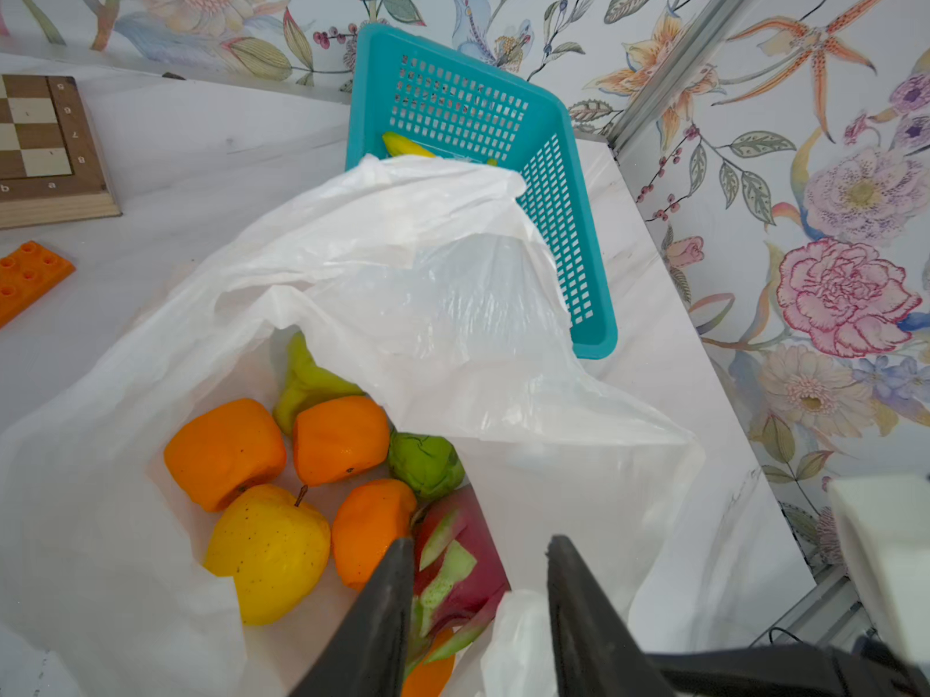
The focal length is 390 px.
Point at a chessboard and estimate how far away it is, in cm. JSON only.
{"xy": [16, 170], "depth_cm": 30.1}
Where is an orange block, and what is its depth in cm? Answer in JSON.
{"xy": [31, 269], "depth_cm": 29.5}
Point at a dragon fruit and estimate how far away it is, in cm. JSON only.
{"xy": [461, 584], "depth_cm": 25.4}
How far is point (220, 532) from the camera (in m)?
0.24
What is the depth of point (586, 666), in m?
0.06
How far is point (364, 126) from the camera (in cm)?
36.0
